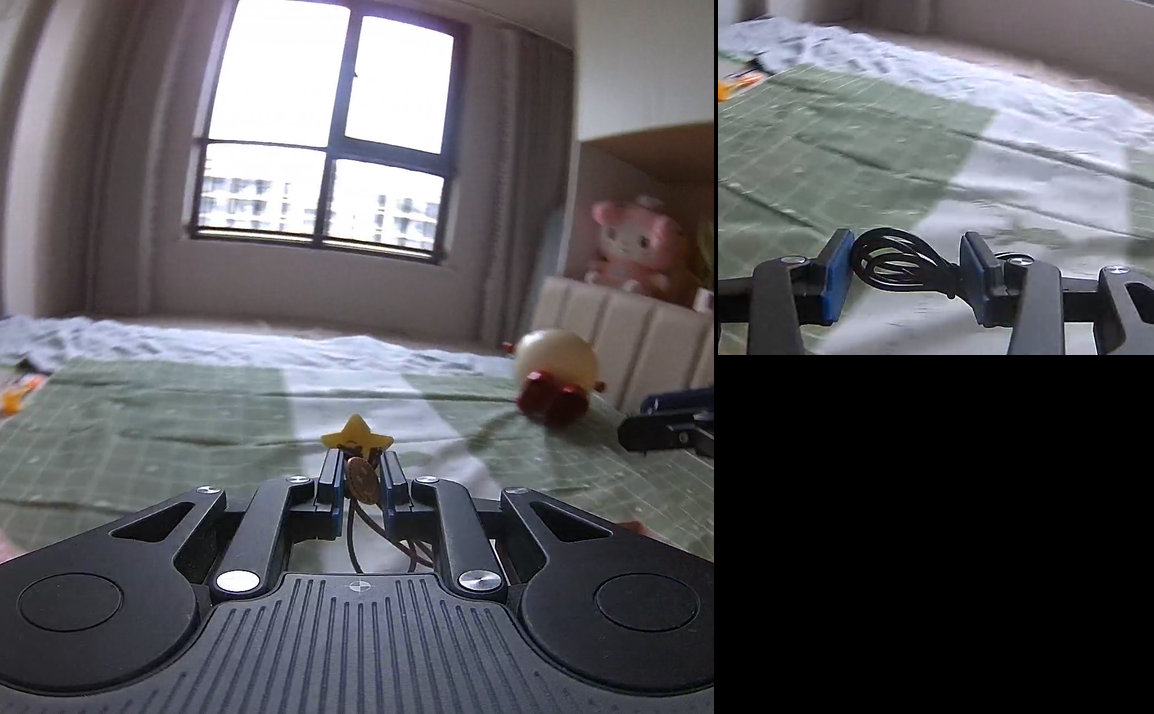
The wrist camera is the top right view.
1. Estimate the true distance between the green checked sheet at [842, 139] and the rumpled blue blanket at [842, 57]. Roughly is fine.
Approx. 20 inches.
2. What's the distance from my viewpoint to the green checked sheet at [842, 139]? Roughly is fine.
Approx. 31 inches.
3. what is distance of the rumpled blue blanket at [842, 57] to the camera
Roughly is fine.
Approx. 47 inches.
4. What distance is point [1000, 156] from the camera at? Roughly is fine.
Approx. 32 inches.
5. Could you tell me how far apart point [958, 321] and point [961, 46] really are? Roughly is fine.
Approx. 64 inches.
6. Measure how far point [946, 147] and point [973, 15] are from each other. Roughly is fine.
Approx. 58 inches.
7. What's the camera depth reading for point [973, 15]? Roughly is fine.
Approx. 81 inches.
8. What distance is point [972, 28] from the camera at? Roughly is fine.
Approx. 82 inches.
